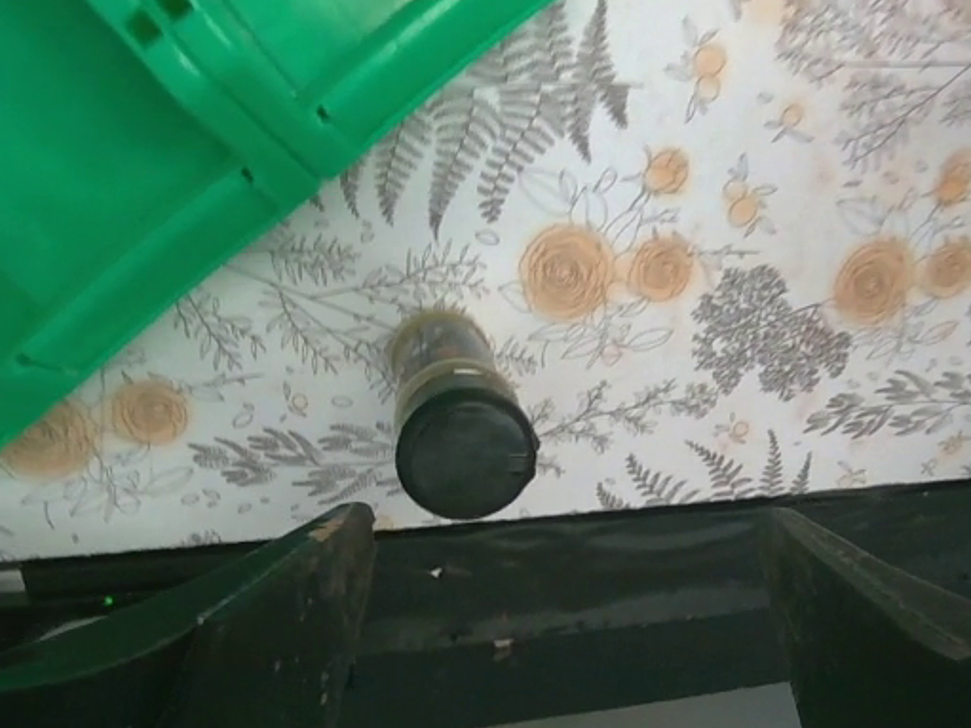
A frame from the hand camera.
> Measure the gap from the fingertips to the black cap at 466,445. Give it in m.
That's about 0.069m.
